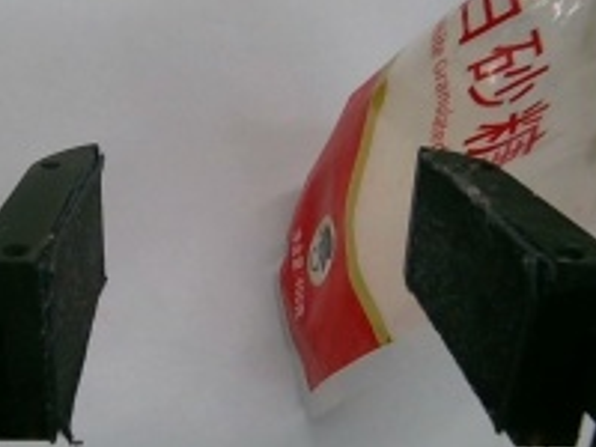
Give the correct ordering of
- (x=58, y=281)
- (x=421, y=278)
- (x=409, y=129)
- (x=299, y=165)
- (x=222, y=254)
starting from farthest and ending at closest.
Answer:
(x=299, y=165) > (x=222, y=254) > (x=409, y=129) > (x=421, y=278) > (x=58, y=281)

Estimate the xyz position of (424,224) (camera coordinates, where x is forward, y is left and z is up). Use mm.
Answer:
(109, -20, 0)

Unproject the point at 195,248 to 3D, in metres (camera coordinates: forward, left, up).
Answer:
(0.232, 0.038, -0.009)

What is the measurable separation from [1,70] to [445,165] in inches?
7.64

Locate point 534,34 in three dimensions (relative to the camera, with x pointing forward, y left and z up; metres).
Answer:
(0.175, -0.060, 0.049)

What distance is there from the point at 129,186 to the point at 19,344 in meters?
0.16

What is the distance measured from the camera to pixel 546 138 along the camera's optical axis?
15.2 cm

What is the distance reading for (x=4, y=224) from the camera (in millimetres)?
78

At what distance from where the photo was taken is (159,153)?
0.24 metres

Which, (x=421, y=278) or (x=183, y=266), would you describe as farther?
(x=183, y=266)

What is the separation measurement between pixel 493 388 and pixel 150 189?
0.17 meters

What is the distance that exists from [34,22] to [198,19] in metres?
0.07

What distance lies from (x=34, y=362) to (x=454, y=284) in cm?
5.9

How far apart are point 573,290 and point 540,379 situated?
0.040 feet

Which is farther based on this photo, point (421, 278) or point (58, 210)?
point (421, 278)

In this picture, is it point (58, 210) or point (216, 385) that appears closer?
point (58, 210)

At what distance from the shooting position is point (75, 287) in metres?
0.09

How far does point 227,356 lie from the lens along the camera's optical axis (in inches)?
8.64

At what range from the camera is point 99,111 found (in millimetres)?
241

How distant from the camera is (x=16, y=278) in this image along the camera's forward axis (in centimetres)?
7.1

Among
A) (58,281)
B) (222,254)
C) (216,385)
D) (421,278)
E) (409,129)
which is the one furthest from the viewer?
(222,254)

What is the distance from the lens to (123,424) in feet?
0.64

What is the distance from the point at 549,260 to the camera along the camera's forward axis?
0.257 ft
